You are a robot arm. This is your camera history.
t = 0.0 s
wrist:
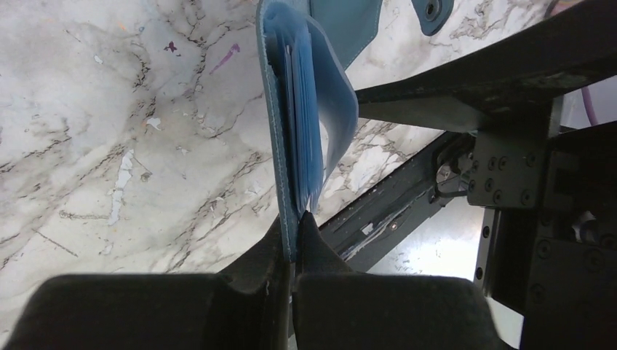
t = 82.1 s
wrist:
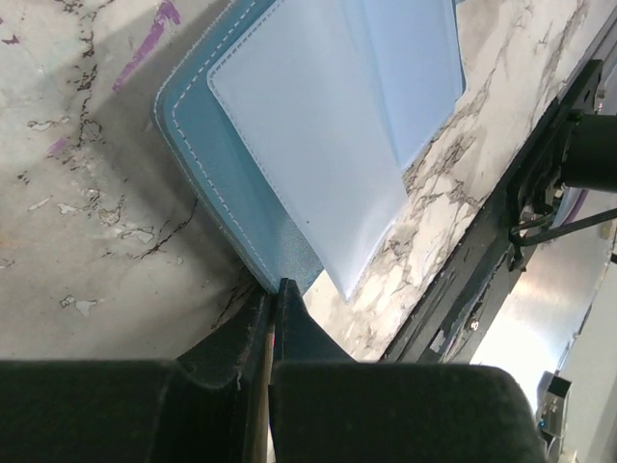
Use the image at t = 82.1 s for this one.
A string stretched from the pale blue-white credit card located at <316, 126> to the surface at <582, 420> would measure 238 cm.
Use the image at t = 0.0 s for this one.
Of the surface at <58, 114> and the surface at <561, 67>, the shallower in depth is the surface at <561, 67>.
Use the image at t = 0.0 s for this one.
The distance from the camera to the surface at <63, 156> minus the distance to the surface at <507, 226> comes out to 3 cm.
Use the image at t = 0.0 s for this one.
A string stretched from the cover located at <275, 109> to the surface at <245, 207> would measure 18 cm.
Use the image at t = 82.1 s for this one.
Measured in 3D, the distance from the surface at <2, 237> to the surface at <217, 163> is 5 cm.
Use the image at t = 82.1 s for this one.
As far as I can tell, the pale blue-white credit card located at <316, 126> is 13 cm from the camera.
